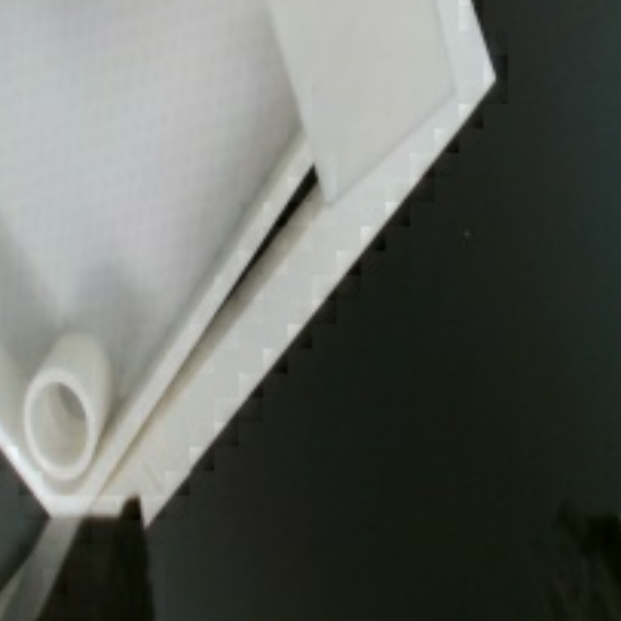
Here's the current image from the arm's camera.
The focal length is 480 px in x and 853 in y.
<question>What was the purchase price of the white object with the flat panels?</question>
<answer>Cannot be determined from the photo.</answer>
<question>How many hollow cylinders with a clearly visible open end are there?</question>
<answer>There is one hollow cylinder with a clearly visible open end.</answer>
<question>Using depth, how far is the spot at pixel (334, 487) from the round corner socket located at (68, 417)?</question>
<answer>~14.1 cm</answer>
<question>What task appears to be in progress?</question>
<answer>The task appears to be handling or assembling a white structure made of flat panels, although the exact purpose is unclear.</answer>
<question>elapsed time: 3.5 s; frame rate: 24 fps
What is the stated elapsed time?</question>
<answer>The stated elapsed time is 3.5 s.</answer>
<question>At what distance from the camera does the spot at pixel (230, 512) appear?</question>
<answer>About 27.5 cm.</answer>
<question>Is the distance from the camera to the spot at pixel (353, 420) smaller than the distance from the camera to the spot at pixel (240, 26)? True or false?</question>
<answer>False.</answer>
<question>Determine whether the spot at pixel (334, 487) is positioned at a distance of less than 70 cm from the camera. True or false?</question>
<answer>True.</answer>
